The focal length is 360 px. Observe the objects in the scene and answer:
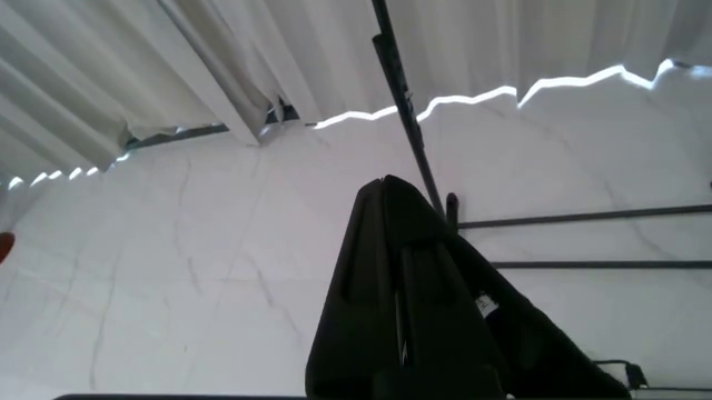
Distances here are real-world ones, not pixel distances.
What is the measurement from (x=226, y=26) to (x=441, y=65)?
2.894 feet

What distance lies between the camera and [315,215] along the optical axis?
1.426 m

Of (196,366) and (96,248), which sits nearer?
(196,366)

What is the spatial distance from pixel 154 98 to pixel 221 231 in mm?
874

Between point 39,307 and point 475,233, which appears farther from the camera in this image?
point 39,307

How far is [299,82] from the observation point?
5.187ft

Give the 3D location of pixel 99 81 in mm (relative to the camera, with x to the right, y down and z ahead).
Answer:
(-1306, -618, 1824)

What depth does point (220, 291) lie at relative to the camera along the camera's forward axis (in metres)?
1.356

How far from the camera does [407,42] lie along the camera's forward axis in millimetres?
1379

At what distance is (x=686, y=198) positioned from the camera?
1.006 m

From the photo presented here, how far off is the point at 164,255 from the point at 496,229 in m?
1.365

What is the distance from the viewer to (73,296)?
1.612m

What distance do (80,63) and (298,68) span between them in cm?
113.2

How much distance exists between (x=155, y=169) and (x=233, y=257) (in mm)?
924

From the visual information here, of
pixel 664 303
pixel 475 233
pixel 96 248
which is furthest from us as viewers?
pixel 96 248

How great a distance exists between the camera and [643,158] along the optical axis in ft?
3.675

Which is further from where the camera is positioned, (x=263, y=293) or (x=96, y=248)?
(x=96, y=248)

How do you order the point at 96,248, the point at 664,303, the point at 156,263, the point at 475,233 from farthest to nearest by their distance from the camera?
the point at 96,248 > the point at 156,263 > the point at 475,233 > the point at 664,303

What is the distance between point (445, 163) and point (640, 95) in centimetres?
70.7

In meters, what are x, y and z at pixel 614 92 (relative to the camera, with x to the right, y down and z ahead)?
(0.942, -0.397, 1.297)

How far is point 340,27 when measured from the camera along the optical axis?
1366 mm

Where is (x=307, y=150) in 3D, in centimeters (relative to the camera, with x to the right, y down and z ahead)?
(-21.6, -23.7, 166.2)

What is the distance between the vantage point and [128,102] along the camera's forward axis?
76.08 inches
